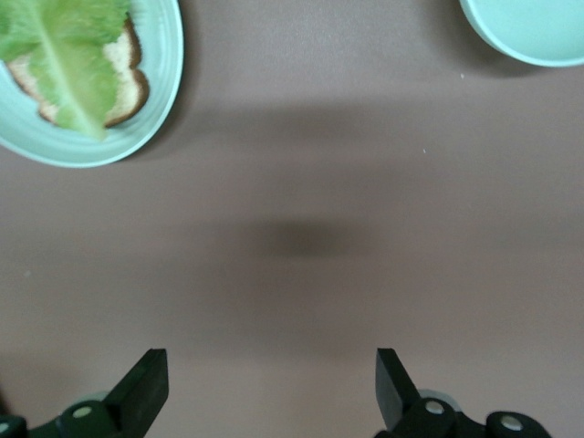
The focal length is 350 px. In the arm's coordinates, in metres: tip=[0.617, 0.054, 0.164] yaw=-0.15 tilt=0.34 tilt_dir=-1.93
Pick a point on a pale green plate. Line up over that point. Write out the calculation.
Pale green plate: at (29, 136)
Spot straight below the gripper: (296, 216)
Gap right in the image ≈ -0.220 m
Gap up in the image ≈ 0.074 m
Image right, in the arm's axes = (cos(yaw), sin(yaw)) = (cos(-0.15), sin(-0.15)) = (0.989, -0.149)
Image up, in the arm's axes = (-sin(yaw), cos(yaw)) = (0.149, 0.989)
Move = gap right × image right + gap up × image up = -0.220 × (0.989, -0.149) + 0.074 × (0.149, 0.989) = (-0.207, 0.106) m
Target = tip + move = (0.617, 0.054) + (-0.207, 0.106) = (0.410, 0.160) m
Distance to move = √((-0.207)² + 0.106²) = 0.233 m
Lined up to begin with (within 0.02 m)? 0.233 ≥ 0.02, so no
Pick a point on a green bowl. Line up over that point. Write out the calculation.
Green bowl: at (540, 32)
Spot straight below the gripper: (296, 216)
Gap right in the image ≈ 0.166 m
Gap up in the image ≈ 0.140 m
Image right, in the arm's axes = (cos(yaw), sin(yaw)) = (cos(-0.15), sin(-0.15)) = (0.989, -0.149)
Image up, in the arm's axes = (-sin(yaw), cos(yaw)) = (0.149, 0.989)
Move = gap right × image right + gap up × image up = 0.166 × (0.989, -0.149) + 0.140 × (0.149, 0.989) = (0.185, 0.114) m
Target = tip + move = (0.617, 0.054) + (0.185, 0.114) = (0.802, 0.168) m
Distance to move = √(0.185² + 0.114²) = 0.217 m
Lined up to begin with (within 0.02 m)? 0.217 ≥ 0.02, so no
